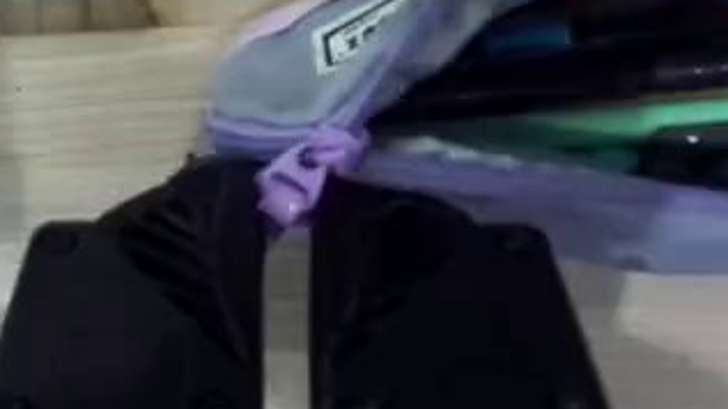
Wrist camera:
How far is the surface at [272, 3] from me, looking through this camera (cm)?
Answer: 26.6
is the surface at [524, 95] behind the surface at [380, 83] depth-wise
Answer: yes
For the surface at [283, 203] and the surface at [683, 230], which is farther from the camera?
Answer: surface at [683, 230]
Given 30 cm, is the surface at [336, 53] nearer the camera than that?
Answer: yes
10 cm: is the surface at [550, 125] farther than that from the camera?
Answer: yes
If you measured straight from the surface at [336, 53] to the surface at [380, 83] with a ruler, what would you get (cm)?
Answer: 2.7
